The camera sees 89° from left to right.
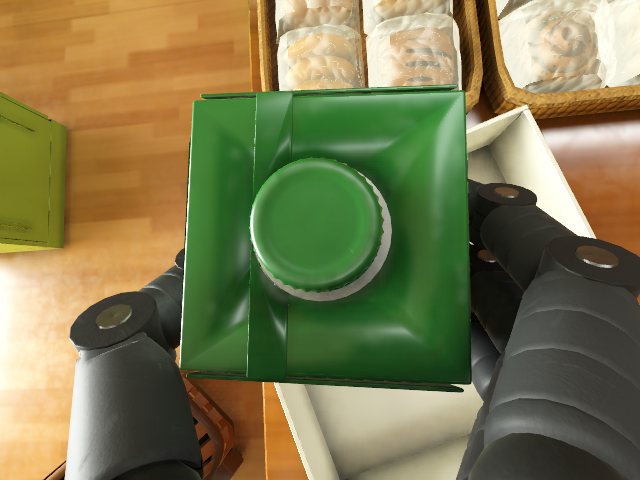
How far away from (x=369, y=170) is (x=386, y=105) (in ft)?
0.053

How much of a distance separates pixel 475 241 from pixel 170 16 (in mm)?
1711

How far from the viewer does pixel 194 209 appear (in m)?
0.079

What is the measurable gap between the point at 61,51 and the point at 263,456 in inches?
72.34

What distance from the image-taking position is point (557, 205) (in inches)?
13.92

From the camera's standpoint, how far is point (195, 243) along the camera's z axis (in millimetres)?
78

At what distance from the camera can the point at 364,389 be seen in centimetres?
42.3

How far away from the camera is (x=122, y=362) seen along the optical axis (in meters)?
0.074

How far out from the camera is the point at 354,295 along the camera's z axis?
7.3cm

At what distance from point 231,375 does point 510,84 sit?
1.537ft

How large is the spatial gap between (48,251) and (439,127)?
167.3 centimetres

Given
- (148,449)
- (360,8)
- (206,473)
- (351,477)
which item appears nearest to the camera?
(148,449)

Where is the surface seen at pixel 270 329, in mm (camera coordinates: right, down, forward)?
(-11, 20, 74)

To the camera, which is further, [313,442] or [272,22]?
[272,22]

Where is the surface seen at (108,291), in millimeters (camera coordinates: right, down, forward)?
(-826, 201, 1272)

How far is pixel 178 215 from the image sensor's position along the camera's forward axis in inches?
50.18

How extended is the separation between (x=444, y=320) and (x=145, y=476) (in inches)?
2.49

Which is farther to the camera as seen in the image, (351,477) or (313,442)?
(351,477)

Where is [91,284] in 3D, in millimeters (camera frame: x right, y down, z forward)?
(-899, 175, 1281)

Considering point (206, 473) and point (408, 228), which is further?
point (206, 473)

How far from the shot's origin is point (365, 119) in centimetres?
7.7

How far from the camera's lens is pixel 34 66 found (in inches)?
55.32

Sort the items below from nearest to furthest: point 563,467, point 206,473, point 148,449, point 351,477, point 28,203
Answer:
point 563,467, point 148,449, point 351,477, point 206,473, point 28,203
